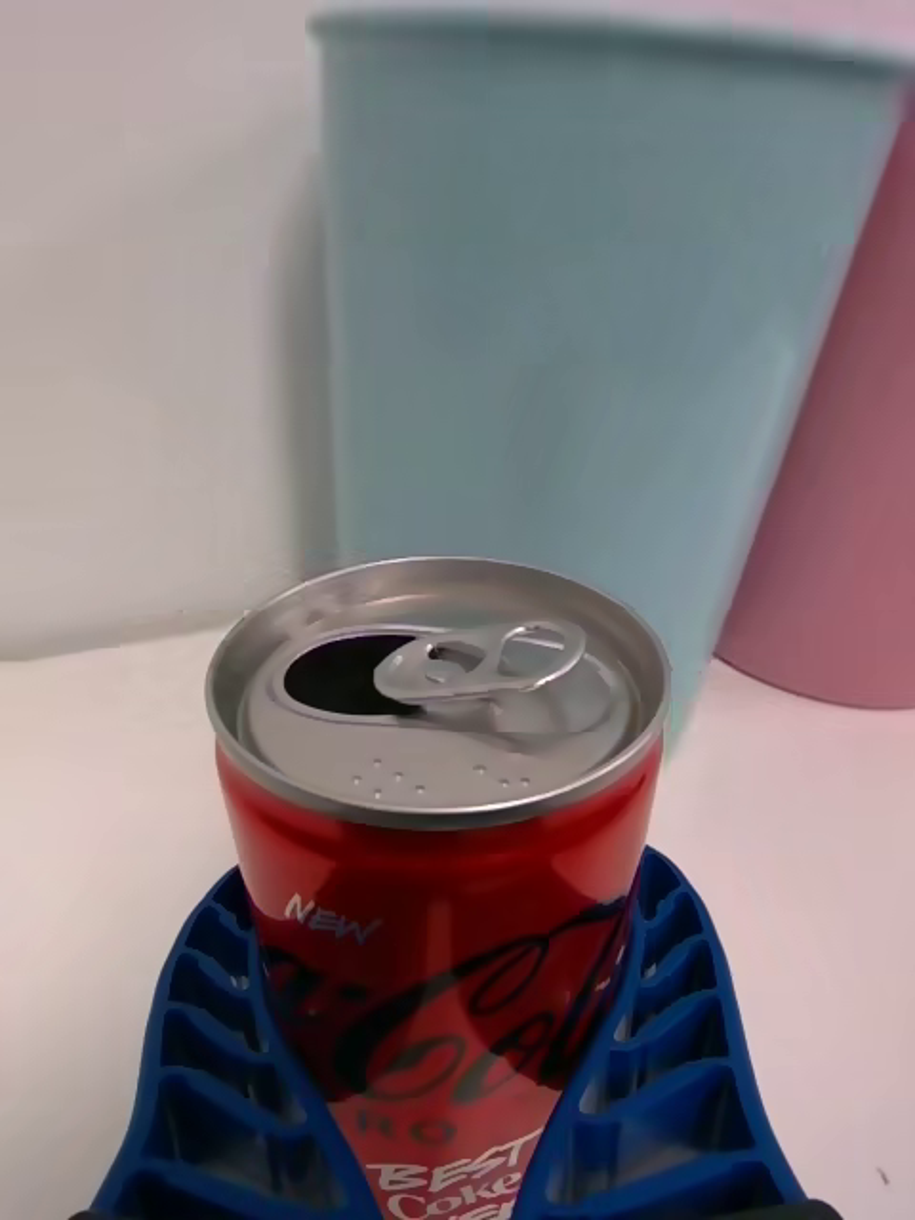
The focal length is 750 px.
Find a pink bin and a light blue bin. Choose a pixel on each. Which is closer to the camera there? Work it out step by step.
Pink bin: at (830, 578), depth ≈ 30.6 cm
Light blue bin: at (605, 307), depth ≈ 18.0 cm
Depths: 18.0 < 30.6
Answer: light blue bin
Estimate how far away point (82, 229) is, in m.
0.255
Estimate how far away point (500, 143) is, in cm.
16.5
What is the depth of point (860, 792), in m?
0.294
